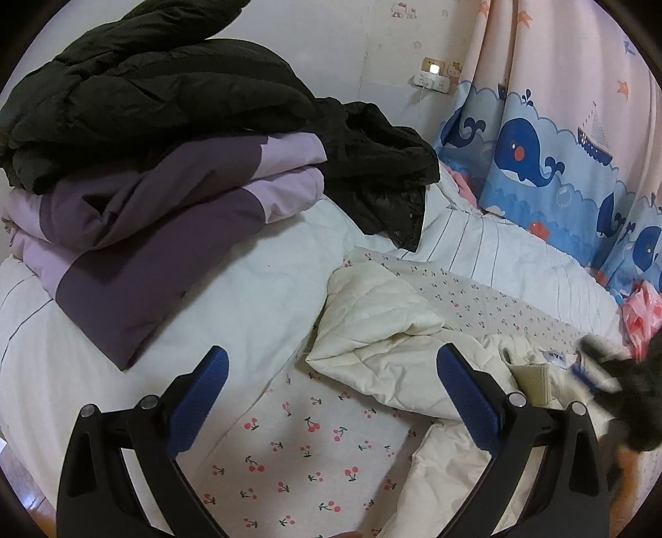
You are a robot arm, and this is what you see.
Of pixel (243, 229) and pixel (473, 332), is the latter farther from the camera?
yes

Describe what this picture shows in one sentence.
A gripper's dark jaws reach over a bed with a cream quilted jacket on it, next to a pile of folded purple bedding and black puffy clothing, with a whale-patterned curtain behind.

9 centimeters — is the cherry-print sheet seen at (310, 447) closer than that to the camera?
no

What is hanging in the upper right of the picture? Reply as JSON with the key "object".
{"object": "curtain"}

Compute the depth difference, pixel (411, 284) minus the cream quilted jacket seen at (385, 331). Measure in centimeters.
About 20.3 centimeters further away.

Need depth of pixel (380, 341) from the camera. Measure in centimeters.
Maybe 28.5 centimeters.

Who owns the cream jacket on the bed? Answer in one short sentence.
I can't tell from the photo who owns it.

